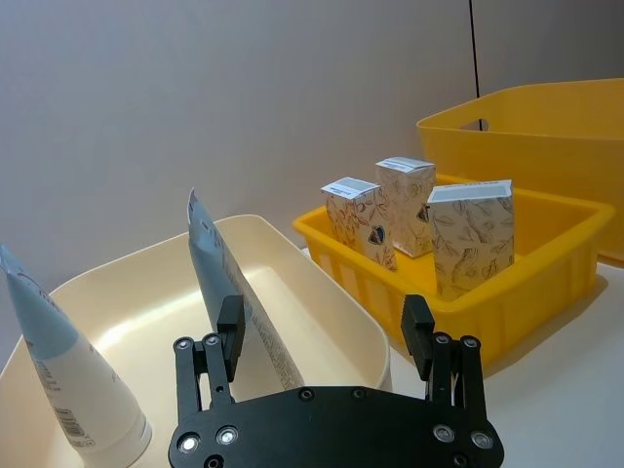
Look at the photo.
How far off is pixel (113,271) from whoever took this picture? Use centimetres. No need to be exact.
It's roughly 44 cm from the lens.
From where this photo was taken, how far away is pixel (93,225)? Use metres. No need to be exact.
Somewhere near 0.43 m.
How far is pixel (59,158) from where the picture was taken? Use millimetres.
I'd say 394 mm.
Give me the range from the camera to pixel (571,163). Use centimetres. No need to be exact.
Pixel (571,163) sits about 33 cm away.
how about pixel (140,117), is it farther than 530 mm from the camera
nope
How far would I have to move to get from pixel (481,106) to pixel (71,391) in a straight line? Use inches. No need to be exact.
23 in or so.
